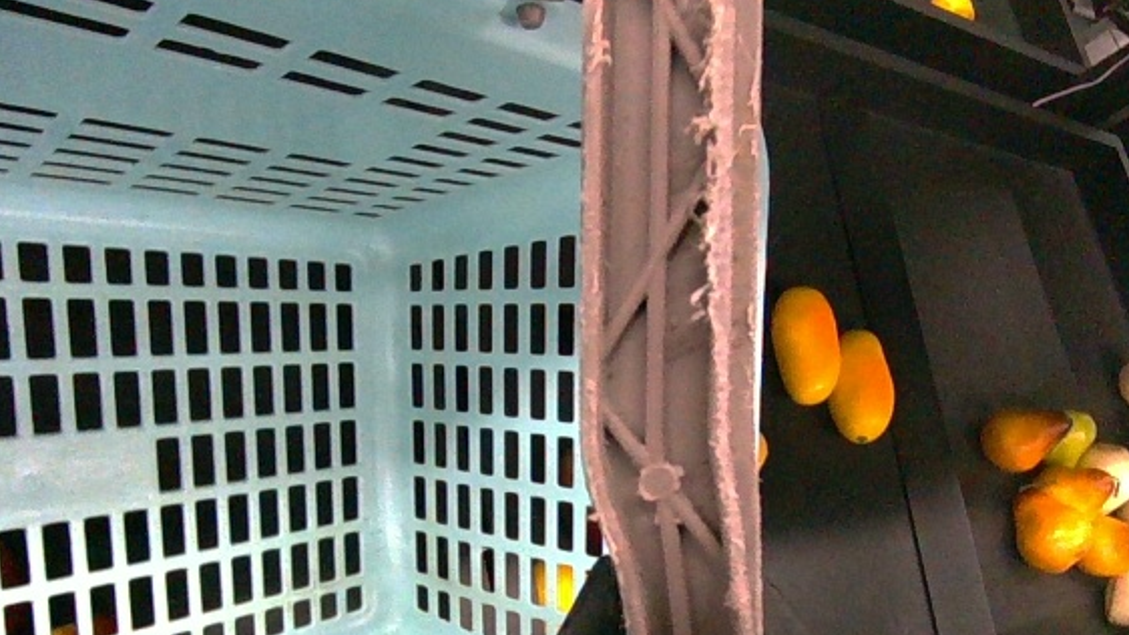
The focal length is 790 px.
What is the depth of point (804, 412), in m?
0.757
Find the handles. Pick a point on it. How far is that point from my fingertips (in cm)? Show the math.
Where the fingertips would meet: pixel (674, 569), depth ≈ 10.2 cm
Handles: pixel (673, 340), depth ≈ 7.7 cm
Ahead = object depth − fingertip depth = 7.7 − 10.2 = -2.5 cm
Right of the fingertips ≈ -0.2 cm
Down from the fingertips ≈ -2.7 cm
Distance = √(ahead² + right² + down²) = √((-2.5)² + (-0.2)² + (-2.7)²) = 3.7 cm
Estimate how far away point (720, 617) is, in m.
0.073
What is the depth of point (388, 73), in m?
0.199
